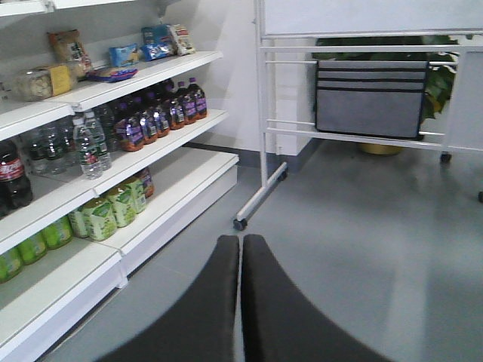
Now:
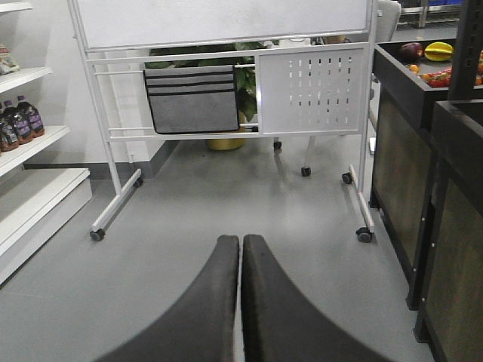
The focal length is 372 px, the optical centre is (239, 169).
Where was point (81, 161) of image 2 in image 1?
[230, 146]
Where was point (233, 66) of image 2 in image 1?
[427, 63]
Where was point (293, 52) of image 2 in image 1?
out of view
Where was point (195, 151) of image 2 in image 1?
[344, 150]
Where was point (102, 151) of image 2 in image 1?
[254, 140]
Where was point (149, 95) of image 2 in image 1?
[318, 88]
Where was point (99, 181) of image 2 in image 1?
[244, 168]
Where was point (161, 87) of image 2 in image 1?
[333, 80]
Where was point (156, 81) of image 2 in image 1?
[329, 73]
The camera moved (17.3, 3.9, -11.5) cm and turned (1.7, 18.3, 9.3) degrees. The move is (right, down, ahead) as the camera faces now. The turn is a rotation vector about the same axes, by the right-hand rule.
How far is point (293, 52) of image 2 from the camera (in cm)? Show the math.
Same point in image 1: out of view, so can't triangulate
Estimated depth ≈ 152.5 cm
